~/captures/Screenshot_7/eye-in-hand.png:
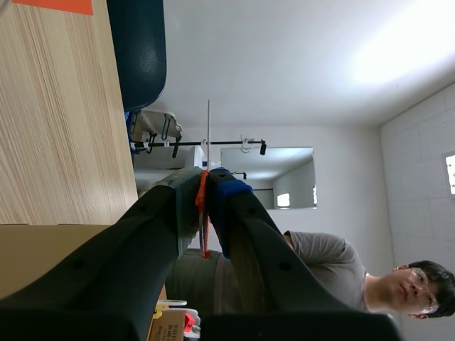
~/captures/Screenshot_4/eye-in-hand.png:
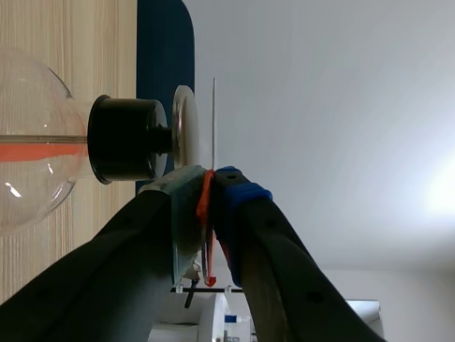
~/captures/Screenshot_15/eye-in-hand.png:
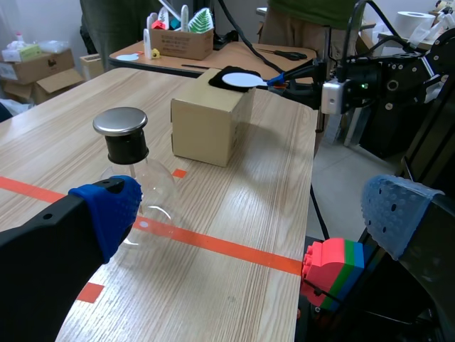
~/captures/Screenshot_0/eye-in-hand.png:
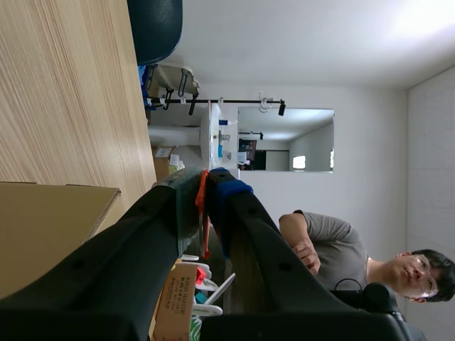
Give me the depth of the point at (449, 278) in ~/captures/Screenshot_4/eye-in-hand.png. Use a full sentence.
Looking through the camera, the point at (449, 278) in ~/captures/Screenshot_4/eye-in-hand.png is about 2.49 metres away.
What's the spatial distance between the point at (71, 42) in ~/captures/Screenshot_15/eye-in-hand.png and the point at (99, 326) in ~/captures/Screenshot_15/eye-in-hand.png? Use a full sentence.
The Euclidean distance from the point at (71, 42) in ~/captures/Screenshot_15/eye-in-hand.png to the point at (99, 326) in ~/captures/Screenshot_15/eye-in-hand.png measures 2.59 metres.
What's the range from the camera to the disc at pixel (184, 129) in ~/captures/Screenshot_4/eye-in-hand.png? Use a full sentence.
From the lens, the disc at pixel (184, 129) in ~/captures/Screenshot_4/eye-in-hand.png is about 0.15 metres away.
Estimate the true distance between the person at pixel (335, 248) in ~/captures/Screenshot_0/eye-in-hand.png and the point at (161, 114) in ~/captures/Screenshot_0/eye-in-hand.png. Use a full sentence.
The distance from the person at pixel (335, 248) in ~/captures/Screenshot_0/eye-in-hand.png to the point at (161, 114) in ~/captures/Screenshot_0/eye-in-hand.png is 1.90 metres.
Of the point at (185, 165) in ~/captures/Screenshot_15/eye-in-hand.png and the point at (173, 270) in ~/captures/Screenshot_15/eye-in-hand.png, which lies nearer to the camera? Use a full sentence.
In the depth comparison of the point at (185, 165) in ~/captures/Screenshot_15/eye-in-hand.png and the point at (173, 270) in ~/captures/Screenshot_15/eye-in-hand.png, the closer one is the point at (173, 270) in ~/captures/Screenshot_15/eye-in-hand.png.
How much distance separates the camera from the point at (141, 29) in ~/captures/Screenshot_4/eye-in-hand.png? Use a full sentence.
The estimated depth of the point at (141, 29) in ~/captures/Screenshot_4/eye-in-hand.png from the camera is 0.57 metres.
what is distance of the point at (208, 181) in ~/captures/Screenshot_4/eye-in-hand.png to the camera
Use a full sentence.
From the lens, the point at (208, 181) in ~/captures/Screenshot_4/eye-in-hand.png is about 0.12 metres away.
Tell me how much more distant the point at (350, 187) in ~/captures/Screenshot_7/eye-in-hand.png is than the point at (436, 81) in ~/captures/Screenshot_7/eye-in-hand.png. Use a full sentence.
With the point at (436, 81) in ~/captures/Screenshot_7/eye-in-hand.png set to zero depth, the point at (350, 187) in ~/captures/Screenshot_7/eye-in-hand.png sits at 0.79 metres.
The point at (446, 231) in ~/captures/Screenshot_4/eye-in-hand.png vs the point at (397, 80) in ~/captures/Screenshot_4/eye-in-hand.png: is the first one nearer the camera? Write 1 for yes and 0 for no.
0
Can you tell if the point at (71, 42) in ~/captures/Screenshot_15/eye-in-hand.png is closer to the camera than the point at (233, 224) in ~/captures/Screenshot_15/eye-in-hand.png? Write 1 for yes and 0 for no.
0
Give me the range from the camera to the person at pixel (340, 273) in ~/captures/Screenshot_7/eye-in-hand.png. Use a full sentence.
Relative to the camera, the person at pixel (340, 273) in ~/captures/Screenshot_7/eye-in-hand.png sits at a depth of 0.94 metres.
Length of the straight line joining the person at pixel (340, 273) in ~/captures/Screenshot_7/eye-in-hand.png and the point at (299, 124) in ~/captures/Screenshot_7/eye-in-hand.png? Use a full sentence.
Taking depth into account, the person at pixel (340, 273) in ~/captures/Screenshot_7/eye-in-hand.png and the point at (299, 124) in ~/captures/Screenshot_7/eye-in-hand.png are 1.86 metres apart.
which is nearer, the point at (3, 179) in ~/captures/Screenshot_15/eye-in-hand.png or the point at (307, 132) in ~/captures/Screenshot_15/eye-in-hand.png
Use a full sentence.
Looking at the point at (3, 179) in ~/captures/Screenshot_15/eye-in-hand.png and the point at (307, 132) in ~/captures/Screenshot_15/eye-in-hand.png, the camera sits closer to the point at (3, 179) in ~/captures/Screenshot_15/eye-in-hand.png.
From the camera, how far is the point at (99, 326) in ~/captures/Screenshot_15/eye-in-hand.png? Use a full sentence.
The point at (99, 326) in ~/captures/Screenshot_15/eye-in-hand.png lies at roughly 0.26 metres from the camera.
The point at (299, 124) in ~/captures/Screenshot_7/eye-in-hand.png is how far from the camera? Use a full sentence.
The camera is separated from the point at (299, 124) in ~/captures/Screenshot_7/eye-in-hand.png by 2.61 metres.
